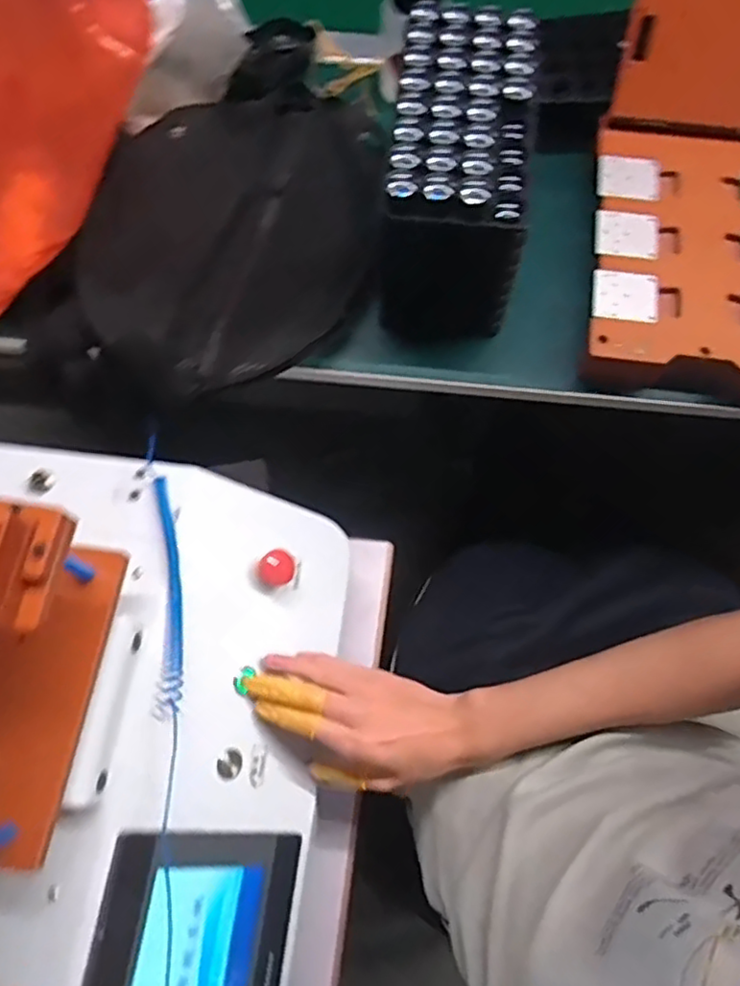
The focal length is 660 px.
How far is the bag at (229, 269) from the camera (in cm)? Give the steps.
Opposite edges: (73, 249), (379, 249)
Real span ≈ 25.1 cm
Apparent span = 379 − 73 = 306 px
Depth = focal length × real span ÷ apparent span = 660 × 25.1 ÷ 306 = 54.1 cm
